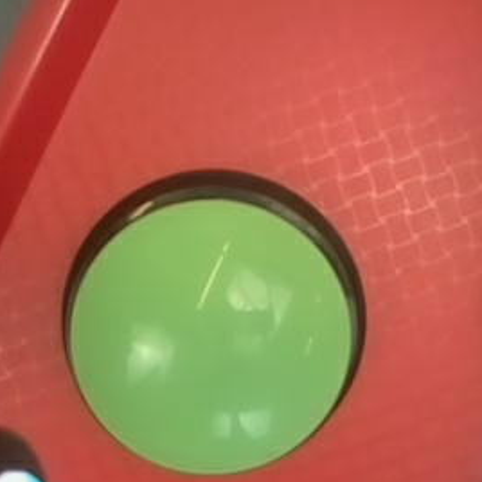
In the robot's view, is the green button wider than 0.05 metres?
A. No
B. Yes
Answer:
B
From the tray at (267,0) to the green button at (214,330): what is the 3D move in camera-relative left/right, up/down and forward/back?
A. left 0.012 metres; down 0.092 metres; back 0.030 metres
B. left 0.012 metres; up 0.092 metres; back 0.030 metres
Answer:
A
